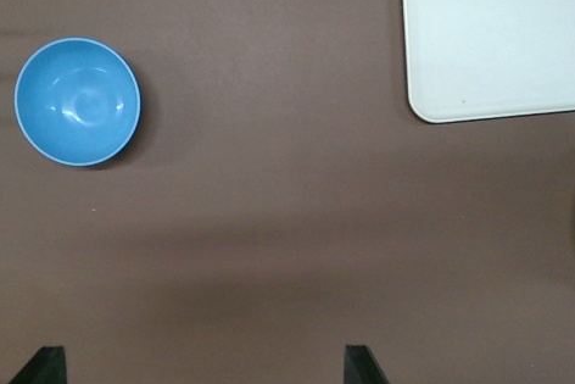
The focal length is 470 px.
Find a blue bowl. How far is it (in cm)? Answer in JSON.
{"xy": [77, 98], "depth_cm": 53.7}
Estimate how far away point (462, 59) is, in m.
0.537
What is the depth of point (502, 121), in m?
0.545
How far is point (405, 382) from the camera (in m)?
0.580
